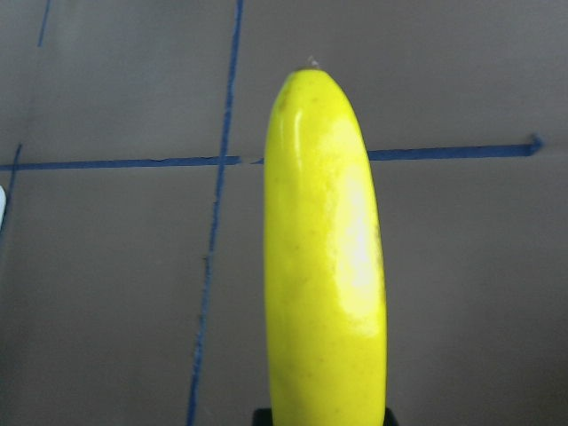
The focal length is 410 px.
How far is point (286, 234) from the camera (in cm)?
11.5
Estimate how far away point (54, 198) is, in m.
0.592
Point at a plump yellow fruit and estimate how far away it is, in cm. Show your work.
Position in the image: (324, 280)
Endpoints: (264, 249), (380, 246)
Size in the image = sqrt((380 - 264)**2 + (249 - 246)**2) = 116 px
Physical size ~ 3.3 cm
Distance from the camera = focal length * physical size / size in the image = 410 * 3.3 / 116 = 11.7 cm
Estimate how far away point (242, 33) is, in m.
0.490
